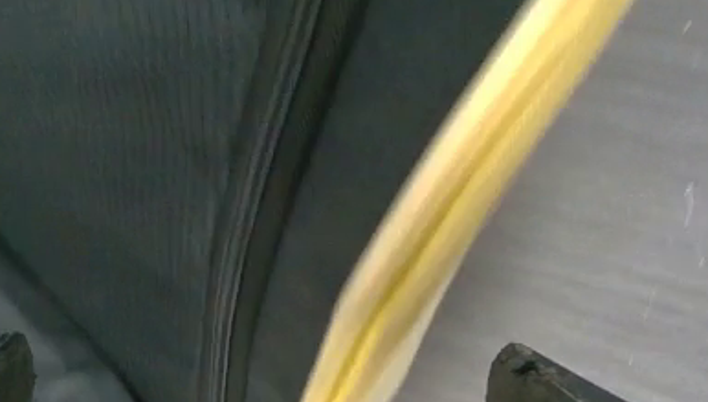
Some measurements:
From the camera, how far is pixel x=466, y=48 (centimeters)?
16.7 centimeters
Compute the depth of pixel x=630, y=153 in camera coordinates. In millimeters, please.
408 millimeters
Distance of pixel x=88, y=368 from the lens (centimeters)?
32.6 centimeters
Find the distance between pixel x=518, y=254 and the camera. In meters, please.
0.407 meters
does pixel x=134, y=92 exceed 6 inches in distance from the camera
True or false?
true
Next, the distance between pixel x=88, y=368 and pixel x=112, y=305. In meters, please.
0.041 meters
